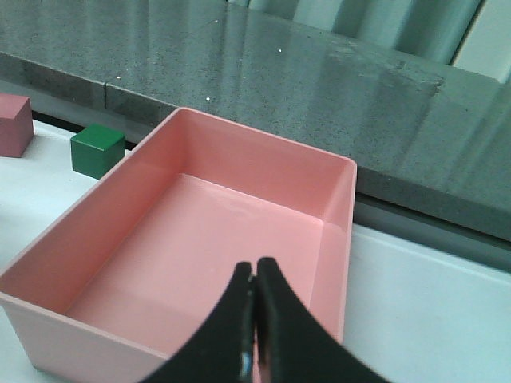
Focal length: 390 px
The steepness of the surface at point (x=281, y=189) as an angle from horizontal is 89 deg.
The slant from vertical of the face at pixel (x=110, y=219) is 5 deg.
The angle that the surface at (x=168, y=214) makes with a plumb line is 89 deg.
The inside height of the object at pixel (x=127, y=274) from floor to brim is 9.5 centimetres.
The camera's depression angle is 38 deg.
